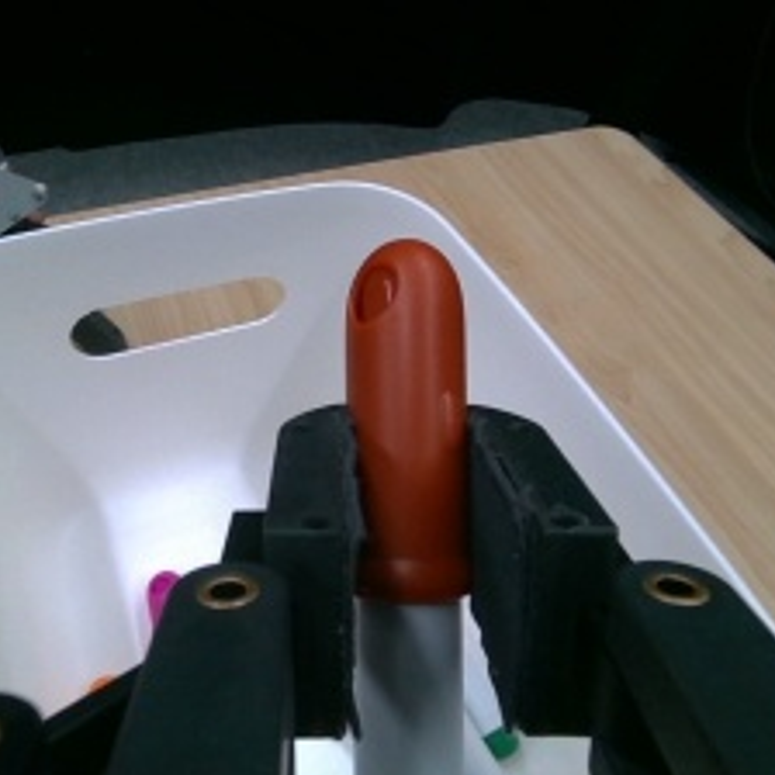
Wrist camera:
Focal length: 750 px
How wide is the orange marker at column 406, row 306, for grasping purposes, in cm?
My estimate is 1.5 centimetres.
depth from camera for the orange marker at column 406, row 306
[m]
That's 0.108 metres.
